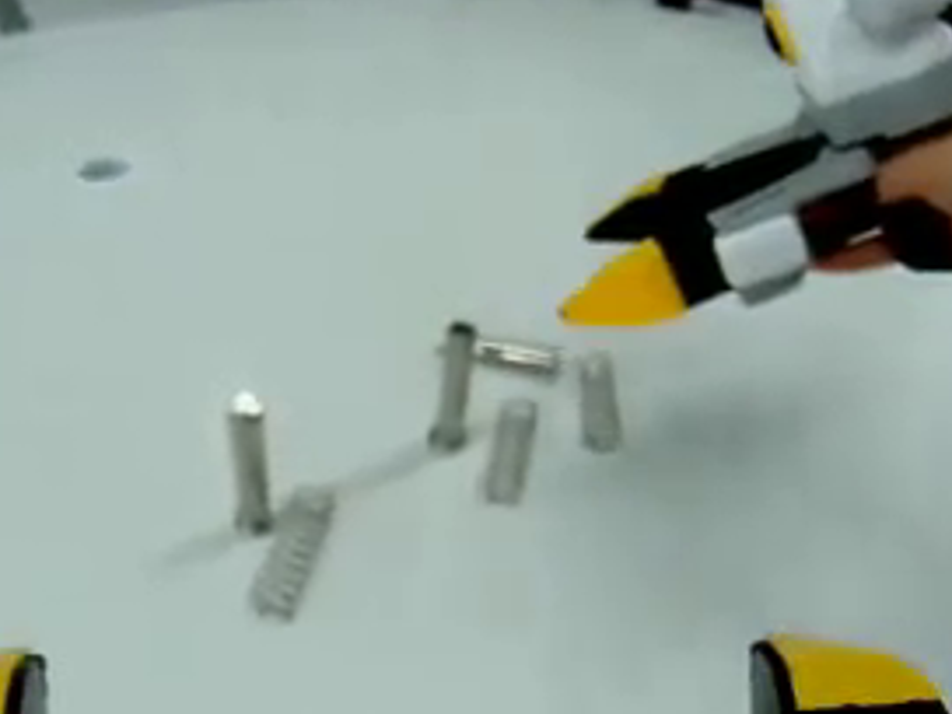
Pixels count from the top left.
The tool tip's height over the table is 10.7 cm.
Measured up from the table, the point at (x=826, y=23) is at 19.3 cm.
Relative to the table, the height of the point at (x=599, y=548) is 0.0 cm.
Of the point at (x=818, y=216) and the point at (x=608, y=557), the point at (x=608, y=557) is lower.
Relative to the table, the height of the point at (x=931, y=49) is 19.6 cm.
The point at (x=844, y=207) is 13.1 cm above the table.
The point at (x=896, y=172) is 14.8 cm above the table.
